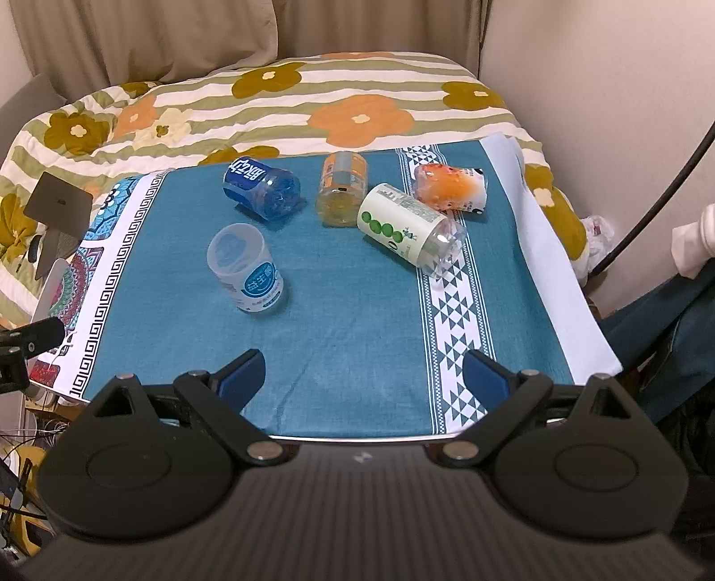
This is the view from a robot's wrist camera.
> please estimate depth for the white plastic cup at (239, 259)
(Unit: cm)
30.7 cm
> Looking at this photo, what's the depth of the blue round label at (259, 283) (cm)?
30.3 cm
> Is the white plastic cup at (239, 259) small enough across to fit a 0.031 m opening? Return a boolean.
false
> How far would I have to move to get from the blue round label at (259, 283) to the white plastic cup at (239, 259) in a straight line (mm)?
32 mm
